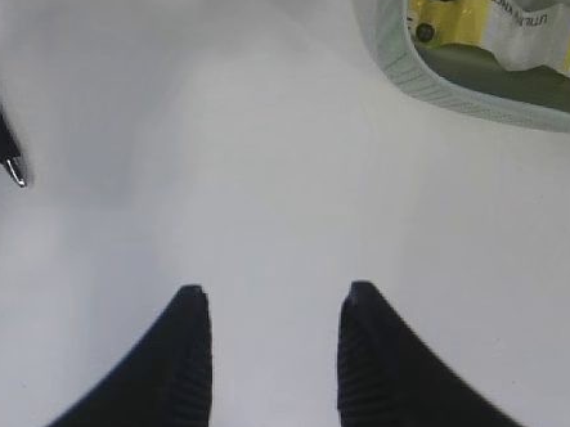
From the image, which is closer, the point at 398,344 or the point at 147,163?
the point at 398,344

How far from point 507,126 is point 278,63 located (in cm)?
14.1

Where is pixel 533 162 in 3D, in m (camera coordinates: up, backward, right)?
(0.030, -0.377, 0.147)

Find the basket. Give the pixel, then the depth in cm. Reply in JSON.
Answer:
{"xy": [378, 14], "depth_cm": 33.2}

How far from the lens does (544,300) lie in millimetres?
380

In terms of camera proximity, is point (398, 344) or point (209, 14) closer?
point (398, 344)

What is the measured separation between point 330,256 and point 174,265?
0.088 m

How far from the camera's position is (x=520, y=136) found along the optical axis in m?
0.376

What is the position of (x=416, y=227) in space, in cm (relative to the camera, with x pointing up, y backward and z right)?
(-0.8, -37.0, 7.6)

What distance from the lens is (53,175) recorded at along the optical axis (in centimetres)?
34.7

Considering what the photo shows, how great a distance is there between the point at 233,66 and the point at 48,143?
0.111m

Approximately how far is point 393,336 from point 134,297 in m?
0.277

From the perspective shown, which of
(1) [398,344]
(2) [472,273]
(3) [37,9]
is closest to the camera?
(1) [398,344]

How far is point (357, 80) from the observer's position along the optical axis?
1.198ft

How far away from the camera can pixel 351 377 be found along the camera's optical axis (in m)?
0.107

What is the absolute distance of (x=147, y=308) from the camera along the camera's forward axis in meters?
0.355

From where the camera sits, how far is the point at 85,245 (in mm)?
350

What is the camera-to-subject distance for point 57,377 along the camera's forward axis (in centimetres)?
35.1
